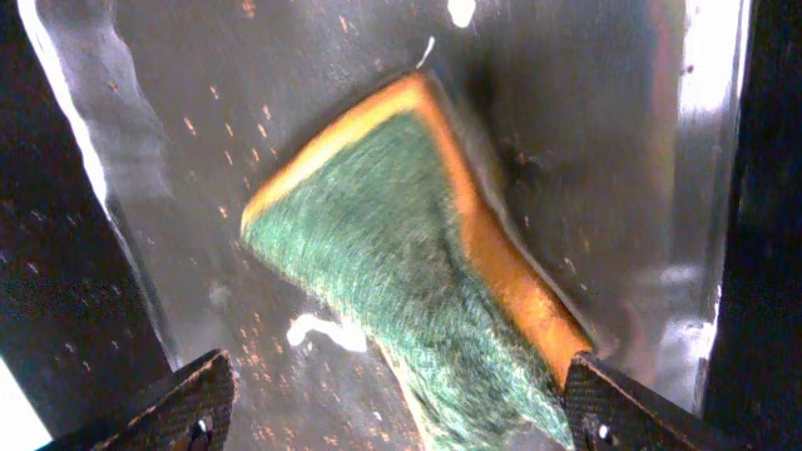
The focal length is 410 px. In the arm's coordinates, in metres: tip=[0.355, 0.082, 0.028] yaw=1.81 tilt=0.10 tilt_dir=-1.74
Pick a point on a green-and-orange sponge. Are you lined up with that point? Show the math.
Green-and-orange sponge: pixel (401, 252)
Spot straight below the gripper: (403, 322)
Offset right in the picture ≈ -0.001 m
Offset up in the picture ≈ 0.019 m
Picture right, in the arm's axes = (cos(yaw), sin(yaw)) = (cos(1.81), sin(1.81)) = (-0.237, 0.972)
Picture up, in the arm's axes = (-sin(yaw), cos(yaw)) = (-0.972, -0.237)
Move = offset right · picture right + offset up · picture up = -0.001 · (-0.237, 0.972) + 0.019 · (-0.972, -0.237) = (-0.018, -0.005) m
Goal = tip + move = (0.355, 0.082) + (-0.018, -0.005) = (0.337, 0.077) m
Distance to move = √((-0.018)² + (-0.005)²) = 0.019 m
Lined up (within 0.02 m)? 0.019 < 0.02, so yes
